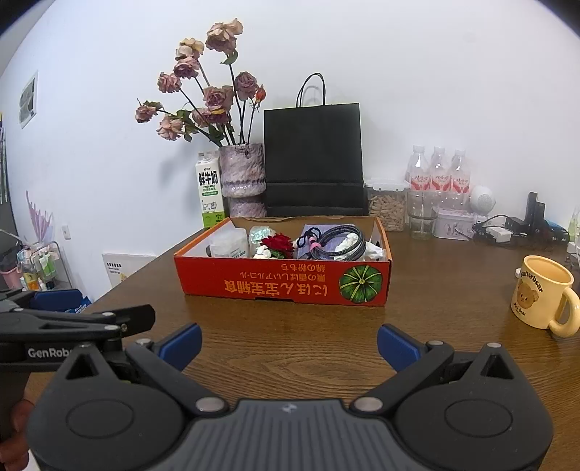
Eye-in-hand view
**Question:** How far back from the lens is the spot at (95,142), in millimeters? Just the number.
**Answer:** 913

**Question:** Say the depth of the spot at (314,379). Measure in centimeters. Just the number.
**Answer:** 25.7

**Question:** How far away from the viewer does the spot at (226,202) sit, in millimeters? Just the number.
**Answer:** 793

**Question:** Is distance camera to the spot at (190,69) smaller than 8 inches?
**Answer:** No.

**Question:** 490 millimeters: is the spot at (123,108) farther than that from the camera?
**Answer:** Yes.

